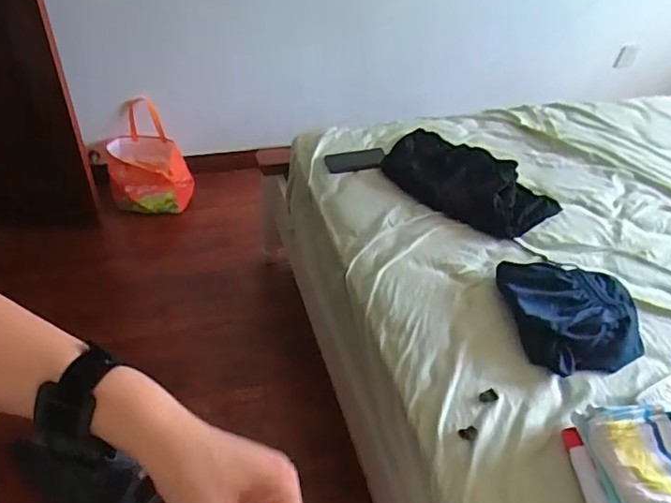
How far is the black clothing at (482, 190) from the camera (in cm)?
119.4
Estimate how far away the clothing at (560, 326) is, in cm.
99.7
